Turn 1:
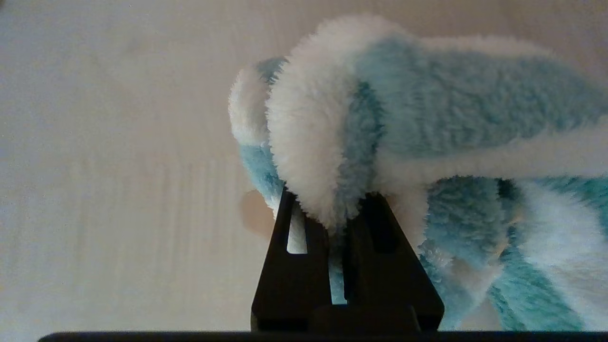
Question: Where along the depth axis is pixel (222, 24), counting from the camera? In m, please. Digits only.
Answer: 0.292

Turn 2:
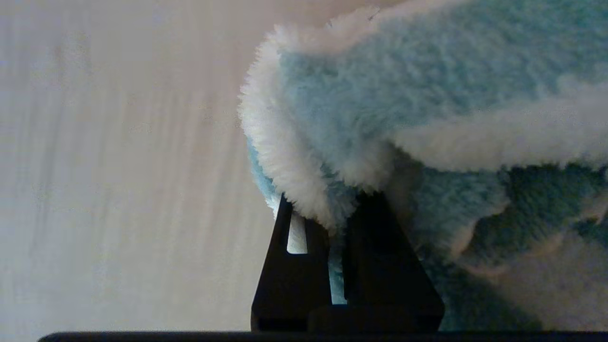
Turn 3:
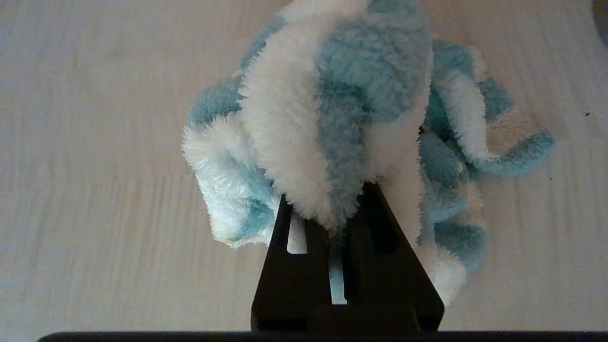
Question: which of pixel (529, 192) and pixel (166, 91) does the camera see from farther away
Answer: pixel (166, 91)

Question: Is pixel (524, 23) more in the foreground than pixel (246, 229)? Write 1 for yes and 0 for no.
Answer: 0

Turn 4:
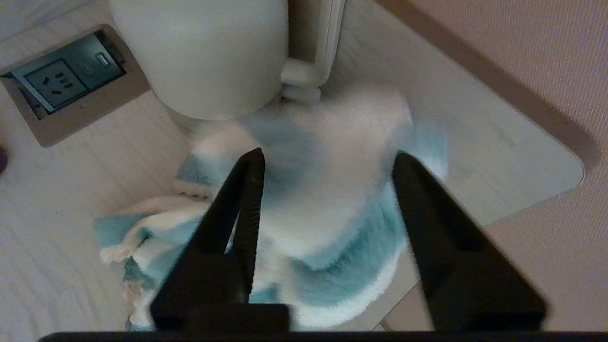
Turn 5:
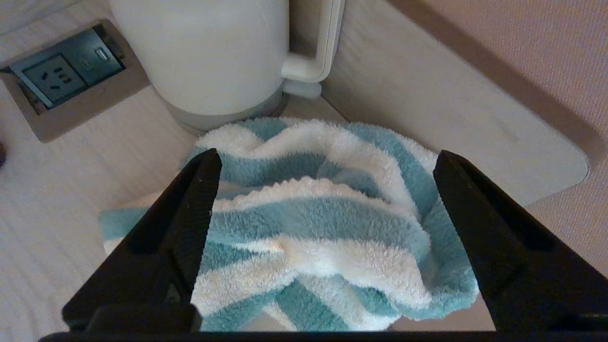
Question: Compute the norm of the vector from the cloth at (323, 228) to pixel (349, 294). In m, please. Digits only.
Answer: 0.093

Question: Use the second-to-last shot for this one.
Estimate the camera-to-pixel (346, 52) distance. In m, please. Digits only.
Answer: 0.266

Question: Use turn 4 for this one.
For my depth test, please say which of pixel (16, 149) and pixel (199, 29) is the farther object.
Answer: pixel (16, 149)

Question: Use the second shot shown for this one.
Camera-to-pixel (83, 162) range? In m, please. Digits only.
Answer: 0.197

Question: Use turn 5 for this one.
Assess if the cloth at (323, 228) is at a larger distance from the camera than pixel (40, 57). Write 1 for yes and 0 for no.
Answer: 0

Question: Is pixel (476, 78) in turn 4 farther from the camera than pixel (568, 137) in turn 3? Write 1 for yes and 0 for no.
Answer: 0

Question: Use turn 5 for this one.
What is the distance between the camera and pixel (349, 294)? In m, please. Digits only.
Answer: 0.254

